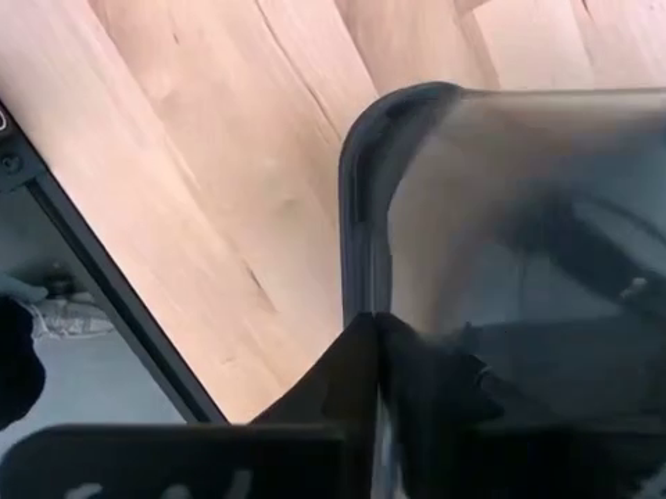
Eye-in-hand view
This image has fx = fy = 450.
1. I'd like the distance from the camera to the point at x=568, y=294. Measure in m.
0.216 metres.
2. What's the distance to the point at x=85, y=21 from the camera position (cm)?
19.3 centimetres.
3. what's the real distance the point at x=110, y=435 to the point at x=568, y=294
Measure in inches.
8.8 inches.
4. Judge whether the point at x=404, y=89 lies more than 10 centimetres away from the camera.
Yes.
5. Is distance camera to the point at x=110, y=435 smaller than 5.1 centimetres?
Yes.
